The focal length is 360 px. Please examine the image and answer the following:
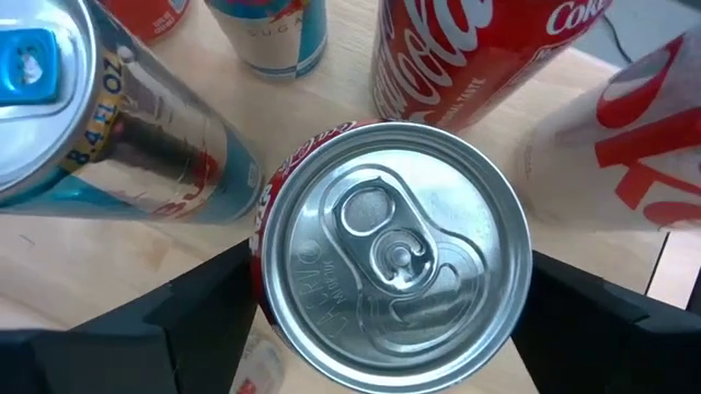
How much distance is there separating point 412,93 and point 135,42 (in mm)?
93

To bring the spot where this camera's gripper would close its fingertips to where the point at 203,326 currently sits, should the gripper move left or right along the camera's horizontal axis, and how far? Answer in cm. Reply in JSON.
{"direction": "left", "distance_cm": 3.9}

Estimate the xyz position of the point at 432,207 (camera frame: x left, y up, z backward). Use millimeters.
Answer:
(-19, -2, -79)

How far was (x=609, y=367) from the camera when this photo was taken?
0.223 ft

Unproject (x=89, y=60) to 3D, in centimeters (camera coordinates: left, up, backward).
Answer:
(4.9, 2.6, -6.6)

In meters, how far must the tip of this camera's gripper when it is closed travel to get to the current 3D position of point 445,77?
0.060

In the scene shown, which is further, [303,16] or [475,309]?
[303,16]

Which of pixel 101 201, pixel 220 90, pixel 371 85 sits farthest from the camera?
pixel 220 90

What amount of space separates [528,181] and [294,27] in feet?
0.443

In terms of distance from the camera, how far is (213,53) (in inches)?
8.16

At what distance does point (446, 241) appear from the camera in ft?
0.259

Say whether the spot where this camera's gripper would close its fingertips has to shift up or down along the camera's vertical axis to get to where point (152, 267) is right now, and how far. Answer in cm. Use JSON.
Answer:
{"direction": "down", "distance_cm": 5.1}

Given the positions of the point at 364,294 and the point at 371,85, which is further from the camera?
the point at 371,85

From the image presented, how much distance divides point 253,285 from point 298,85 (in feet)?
0.474

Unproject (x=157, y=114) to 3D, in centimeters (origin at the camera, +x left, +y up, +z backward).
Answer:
(4.7, 2.0, -8.7)

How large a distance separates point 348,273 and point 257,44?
0.417ft

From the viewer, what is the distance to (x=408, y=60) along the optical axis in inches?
4.69

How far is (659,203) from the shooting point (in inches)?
4.43

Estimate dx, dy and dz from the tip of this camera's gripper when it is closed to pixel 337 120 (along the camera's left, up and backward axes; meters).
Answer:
(0.016, 0.061, -0.093)

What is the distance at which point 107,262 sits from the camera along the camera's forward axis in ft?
1.128

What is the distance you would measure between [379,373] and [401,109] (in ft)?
0.375

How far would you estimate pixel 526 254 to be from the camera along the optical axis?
8.0 centimetres

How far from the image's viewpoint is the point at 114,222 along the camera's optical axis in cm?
34.8

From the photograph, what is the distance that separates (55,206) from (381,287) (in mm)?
75

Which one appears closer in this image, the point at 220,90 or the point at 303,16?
the point at 303,16

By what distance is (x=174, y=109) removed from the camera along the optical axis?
3.76 inches

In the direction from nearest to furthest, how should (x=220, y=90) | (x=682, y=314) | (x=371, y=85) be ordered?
(x=682, y=314), (x=371, y=85), (x=220, y=90)
